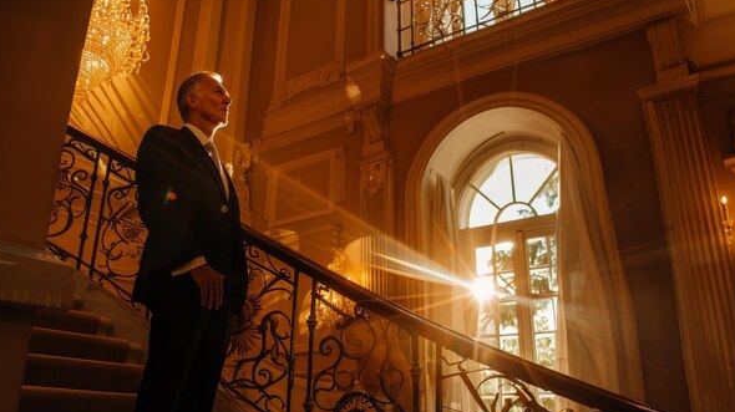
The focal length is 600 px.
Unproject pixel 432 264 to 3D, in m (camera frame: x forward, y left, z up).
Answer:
(5.49, -0.59, -0.53)

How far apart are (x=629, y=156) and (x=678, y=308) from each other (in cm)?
122

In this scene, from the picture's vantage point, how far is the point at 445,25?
6227 mm

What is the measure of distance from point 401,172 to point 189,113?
153 inches

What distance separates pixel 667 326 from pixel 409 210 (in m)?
2.35

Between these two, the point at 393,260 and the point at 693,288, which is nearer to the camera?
the point at 693,288

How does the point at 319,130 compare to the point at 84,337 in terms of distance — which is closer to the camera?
the point at 84,337

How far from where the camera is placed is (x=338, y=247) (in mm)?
5866

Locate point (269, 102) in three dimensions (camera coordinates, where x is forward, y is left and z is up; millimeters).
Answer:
(7223, 1171, 1238)

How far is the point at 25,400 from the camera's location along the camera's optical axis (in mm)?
2114

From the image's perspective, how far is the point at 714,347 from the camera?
3.82 metres

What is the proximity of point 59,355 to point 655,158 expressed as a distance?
404 centimetres

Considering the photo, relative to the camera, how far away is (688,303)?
4007 mm

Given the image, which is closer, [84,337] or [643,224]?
[84,337]

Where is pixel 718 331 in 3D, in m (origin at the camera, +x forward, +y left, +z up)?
(3.84, -2.22, -0.80)

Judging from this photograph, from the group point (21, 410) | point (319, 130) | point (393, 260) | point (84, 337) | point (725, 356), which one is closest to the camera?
point (21, 410)

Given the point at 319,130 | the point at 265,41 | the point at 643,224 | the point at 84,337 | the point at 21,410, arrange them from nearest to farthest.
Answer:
1. the point at 21,410
2. the point at 84,337
3. the point at 643,224
4. the point at 319,130
5. the point at 265,41

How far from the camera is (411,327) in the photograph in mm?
2358

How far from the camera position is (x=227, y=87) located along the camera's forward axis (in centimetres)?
738

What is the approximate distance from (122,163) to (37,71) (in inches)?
86.6

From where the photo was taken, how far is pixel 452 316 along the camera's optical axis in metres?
5.31

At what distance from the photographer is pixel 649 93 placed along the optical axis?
4.56 meters

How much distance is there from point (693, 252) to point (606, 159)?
3.30 ft
